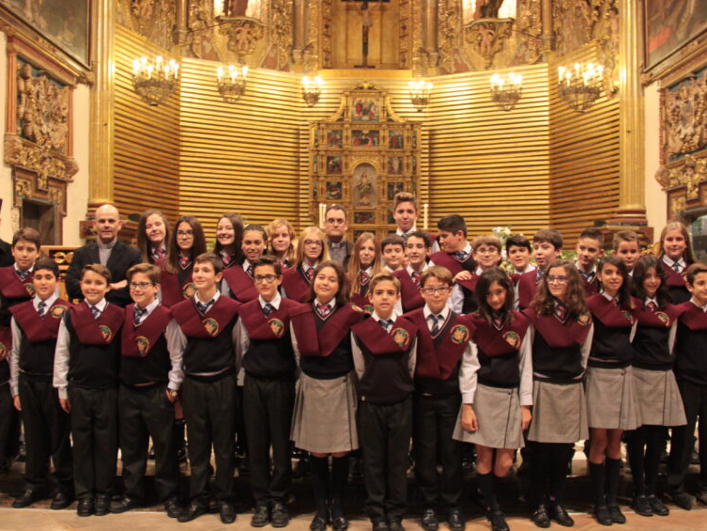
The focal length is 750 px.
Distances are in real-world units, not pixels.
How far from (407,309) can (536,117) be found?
10.00 m

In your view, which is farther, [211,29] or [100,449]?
[211,29]

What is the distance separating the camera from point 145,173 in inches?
500

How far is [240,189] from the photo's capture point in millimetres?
13986

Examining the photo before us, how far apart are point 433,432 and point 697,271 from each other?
1.78m

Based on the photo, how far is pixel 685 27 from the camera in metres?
9.83

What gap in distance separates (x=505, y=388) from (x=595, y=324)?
0.66 meters

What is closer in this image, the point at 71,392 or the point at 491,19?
the point at 71,392

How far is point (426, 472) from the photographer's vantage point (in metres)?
3.97

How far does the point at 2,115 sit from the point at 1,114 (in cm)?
2

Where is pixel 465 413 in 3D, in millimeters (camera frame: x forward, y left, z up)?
(3860, -578, -762)

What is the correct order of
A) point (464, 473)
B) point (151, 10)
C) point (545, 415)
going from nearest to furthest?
point (545, 415) → point (464, 473) → point (151, 10)

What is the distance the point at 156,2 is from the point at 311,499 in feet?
35.6

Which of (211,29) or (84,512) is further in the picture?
(211,29)

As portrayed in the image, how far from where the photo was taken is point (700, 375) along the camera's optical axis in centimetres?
422

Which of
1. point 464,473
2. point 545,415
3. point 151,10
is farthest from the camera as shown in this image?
point 151,10

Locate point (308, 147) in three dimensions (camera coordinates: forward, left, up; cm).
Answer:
(1417, 84, 222)

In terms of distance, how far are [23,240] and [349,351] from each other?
2125 millimetres

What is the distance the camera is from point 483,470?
3.91 meters

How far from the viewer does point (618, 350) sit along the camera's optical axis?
4.05 m

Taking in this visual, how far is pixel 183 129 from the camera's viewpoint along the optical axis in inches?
536

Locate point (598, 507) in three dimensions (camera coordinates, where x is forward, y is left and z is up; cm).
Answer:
(396, -131, -129)

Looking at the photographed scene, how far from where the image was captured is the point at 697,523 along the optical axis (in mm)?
3857
